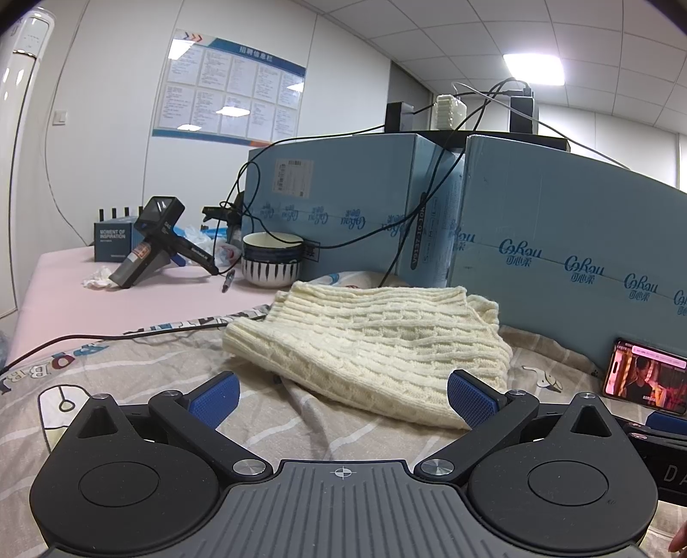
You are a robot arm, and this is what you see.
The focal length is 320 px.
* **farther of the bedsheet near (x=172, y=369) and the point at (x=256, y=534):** bedsheet near (x=172, y=369)
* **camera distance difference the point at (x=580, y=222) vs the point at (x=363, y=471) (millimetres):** 233
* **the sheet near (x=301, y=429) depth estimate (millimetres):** 200
